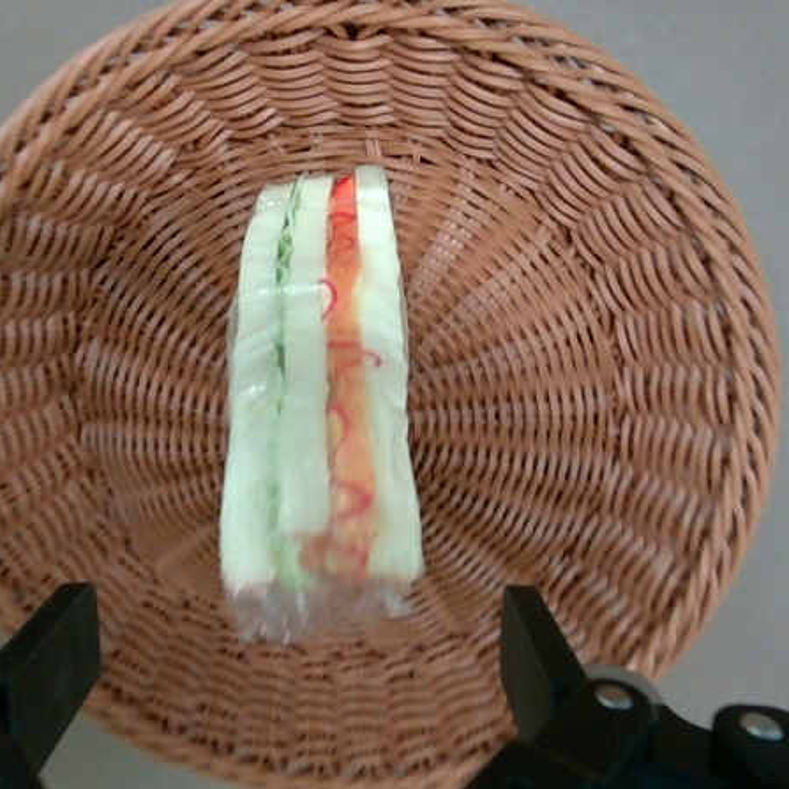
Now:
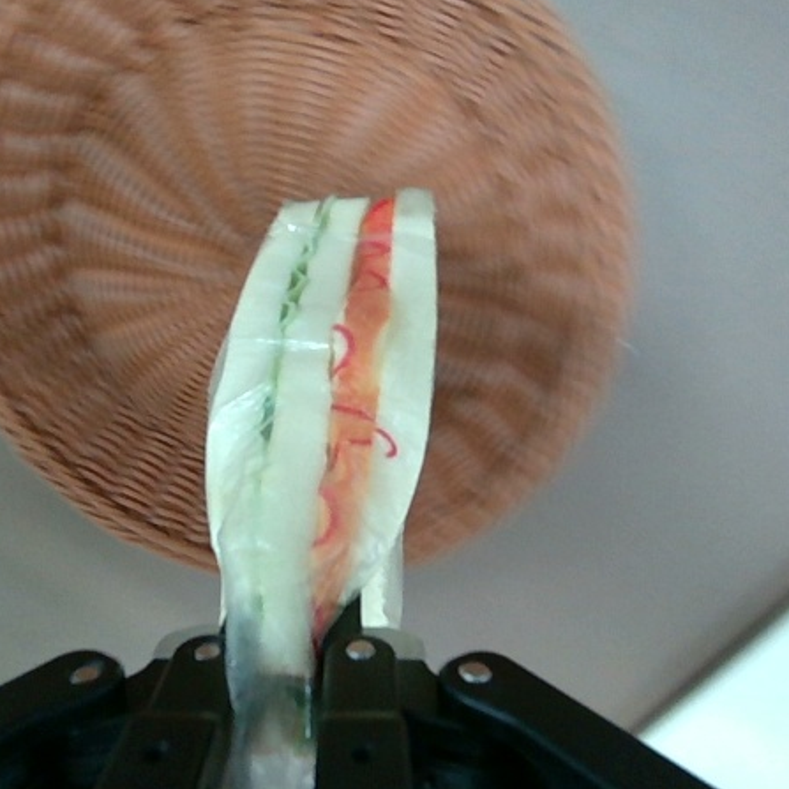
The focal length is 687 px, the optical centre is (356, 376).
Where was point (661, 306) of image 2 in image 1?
[773, 443]
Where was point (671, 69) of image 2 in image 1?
[779, 191]
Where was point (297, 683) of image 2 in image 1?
moved
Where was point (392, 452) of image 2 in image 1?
moved
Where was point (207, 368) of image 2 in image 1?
hidden
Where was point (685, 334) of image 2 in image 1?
out of view
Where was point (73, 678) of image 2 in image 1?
on the gripper
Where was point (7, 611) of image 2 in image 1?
out of view
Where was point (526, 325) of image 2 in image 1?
[637, 475]
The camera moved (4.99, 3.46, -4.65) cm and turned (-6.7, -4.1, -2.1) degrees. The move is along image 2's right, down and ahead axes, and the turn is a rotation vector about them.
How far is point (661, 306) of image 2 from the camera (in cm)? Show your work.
In image 1: (773, 443)
Lens distortion: small
Without the rotation = (773, 443) rotated by (6.7, 4.1, 2.1) degrees = (839, 380)
Parallax in x = 839 - 661 = 178 px
Pixels from centre = 839 - 356 = 483 px
Depth = (focal length × move right - pixels from centre × move ahead) / parallax = (687 × 4.99 - 483 × (-4.65)) / 178 = (3428.13 - (-2245.95)) / 178 = 5674.08 / 178 = 31.9 cm
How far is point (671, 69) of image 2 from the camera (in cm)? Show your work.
In image 1: (779, 191)
Lens distortion: small
Without the rotation = (779, 191) rotated by (6.7, 4.1, 2.1) degrees = (878, 108)
Parallax in x = 878 - 671 = 207 px
Pixels from centre = 878 - 356 = 522 px
Depth = (focal length × move right - pixels from centre × move ahead) / parallax = (687 × 4.99 - 522 × (-4.65)) / 207 = (3428.13 - (-2427.3)) / 207 = 5855.43 / 207 = 28.3 cm
